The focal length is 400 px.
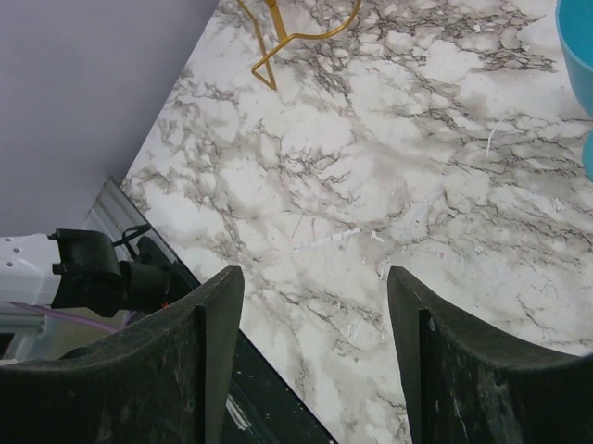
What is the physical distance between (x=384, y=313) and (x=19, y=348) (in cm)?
76.1

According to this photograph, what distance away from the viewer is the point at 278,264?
457mm

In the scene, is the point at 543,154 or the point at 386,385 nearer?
the point at 543,154

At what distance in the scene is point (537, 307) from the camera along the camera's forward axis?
0.286 meters

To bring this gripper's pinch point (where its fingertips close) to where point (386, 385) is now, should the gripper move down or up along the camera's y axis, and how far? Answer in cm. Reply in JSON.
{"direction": "down", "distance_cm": 12.4}

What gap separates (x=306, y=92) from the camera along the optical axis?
497 mm

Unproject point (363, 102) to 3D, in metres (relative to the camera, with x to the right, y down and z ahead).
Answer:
(0.074, -0.132, 0.437)

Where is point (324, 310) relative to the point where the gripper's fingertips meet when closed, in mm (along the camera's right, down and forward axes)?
(21, 69, 255)

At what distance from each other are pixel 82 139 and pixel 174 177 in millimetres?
198

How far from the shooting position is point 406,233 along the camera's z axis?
36.8 cm

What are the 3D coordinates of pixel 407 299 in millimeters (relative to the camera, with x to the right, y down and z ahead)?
(30, 21, 107)

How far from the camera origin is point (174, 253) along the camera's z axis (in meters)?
0.584

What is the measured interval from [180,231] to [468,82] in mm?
419

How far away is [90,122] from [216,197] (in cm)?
30.4

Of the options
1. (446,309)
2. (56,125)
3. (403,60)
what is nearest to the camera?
(446,309)

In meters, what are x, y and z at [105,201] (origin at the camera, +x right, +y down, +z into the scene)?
(-0.339, -0.037, 0.746)

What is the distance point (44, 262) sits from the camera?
439 millimetres

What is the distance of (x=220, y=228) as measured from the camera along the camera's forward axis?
0.534 meters

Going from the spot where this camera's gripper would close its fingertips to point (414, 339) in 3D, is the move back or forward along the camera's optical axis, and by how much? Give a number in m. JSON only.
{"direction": "back", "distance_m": 0.051}

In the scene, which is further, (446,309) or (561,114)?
(561,114)

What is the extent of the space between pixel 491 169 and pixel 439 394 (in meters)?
0.303

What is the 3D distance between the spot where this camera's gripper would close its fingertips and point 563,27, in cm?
15.7

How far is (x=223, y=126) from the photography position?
0.584 m

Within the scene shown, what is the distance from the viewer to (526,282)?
11.61 inches

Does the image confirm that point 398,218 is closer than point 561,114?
No

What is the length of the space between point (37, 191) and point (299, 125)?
19.12 inches

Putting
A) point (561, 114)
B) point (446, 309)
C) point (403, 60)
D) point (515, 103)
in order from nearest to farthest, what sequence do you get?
1. point (446, 309)
2. point (561, 114)
3. point (515, 103)
4. point (403, 60)
